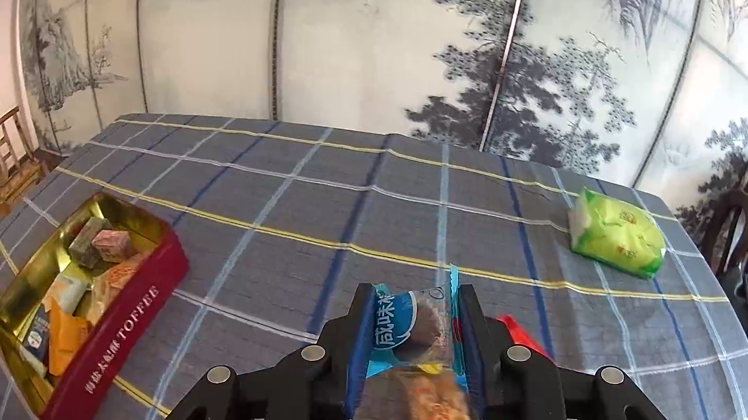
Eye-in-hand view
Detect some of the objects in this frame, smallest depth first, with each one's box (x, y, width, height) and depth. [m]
- red snack packet: [496, 314, 55, 44]; 0.248 m
- green tissue pack: [569, 188, 97, 90]; 0.337 m

